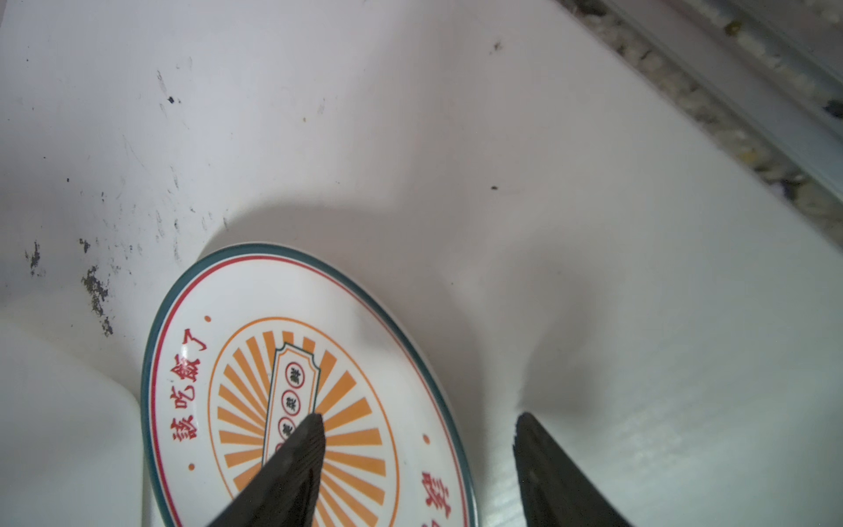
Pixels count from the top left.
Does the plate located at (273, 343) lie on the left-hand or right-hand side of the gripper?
Left
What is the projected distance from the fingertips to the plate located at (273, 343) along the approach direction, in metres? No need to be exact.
About 0.04 metres
